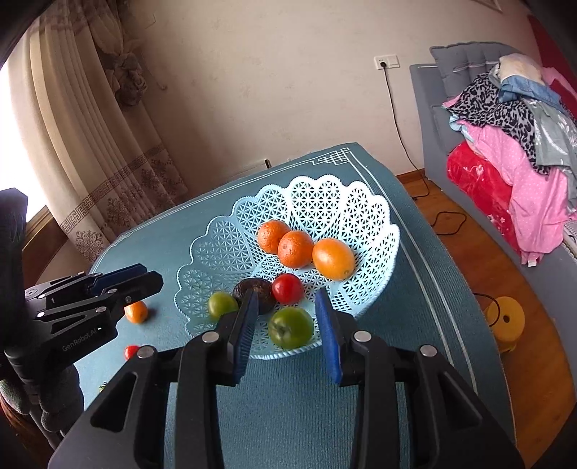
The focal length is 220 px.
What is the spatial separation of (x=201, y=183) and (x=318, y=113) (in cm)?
91.6

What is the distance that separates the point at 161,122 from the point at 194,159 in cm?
36.0

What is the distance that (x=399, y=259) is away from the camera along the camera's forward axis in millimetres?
203

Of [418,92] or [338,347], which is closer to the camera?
[338,347]

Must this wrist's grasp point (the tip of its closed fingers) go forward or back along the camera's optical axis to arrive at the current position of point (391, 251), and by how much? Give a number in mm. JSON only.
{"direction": "forward", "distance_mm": 23}

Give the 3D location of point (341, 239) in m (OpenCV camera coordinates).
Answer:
(0.060, 0.001, 0.235)

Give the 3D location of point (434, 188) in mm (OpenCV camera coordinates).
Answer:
(1079, -361, 1323)

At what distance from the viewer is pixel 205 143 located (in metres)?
1.28

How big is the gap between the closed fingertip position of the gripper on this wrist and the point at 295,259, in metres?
0.09

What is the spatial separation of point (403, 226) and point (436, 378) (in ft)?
0.69

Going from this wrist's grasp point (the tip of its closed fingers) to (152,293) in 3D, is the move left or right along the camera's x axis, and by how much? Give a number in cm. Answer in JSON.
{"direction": "left", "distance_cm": 10.7}

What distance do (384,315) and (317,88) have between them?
1.35 metres

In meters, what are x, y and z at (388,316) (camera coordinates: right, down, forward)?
(0.086, 0.066, 0.165)

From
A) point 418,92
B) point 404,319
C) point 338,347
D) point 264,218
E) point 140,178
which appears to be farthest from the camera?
point 418,92

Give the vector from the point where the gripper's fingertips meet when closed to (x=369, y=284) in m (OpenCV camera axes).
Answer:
(0.064, 0.000, 0.034)

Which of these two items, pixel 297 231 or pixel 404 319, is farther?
pixel 297 231

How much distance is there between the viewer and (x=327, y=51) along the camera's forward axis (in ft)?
3.13

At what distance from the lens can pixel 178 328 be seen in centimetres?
23.2

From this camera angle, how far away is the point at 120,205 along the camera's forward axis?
70.2cm

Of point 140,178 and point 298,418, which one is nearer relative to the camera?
point 298,418

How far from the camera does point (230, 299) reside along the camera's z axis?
18.5 centimetres

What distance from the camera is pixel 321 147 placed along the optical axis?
4.400ft

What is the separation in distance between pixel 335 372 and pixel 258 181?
442 millimetres

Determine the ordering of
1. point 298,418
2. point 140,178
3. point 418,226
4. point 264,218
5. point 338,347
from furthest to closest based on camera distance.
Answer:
point 140,178 → point 264,218 → point 418,226 → point 298,418 → point 338,347

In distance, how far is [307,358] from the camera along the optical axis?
0.530 feet

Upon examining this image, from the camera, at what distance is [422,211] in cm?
121.6

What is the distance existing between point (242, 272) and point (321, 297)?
0.16 m
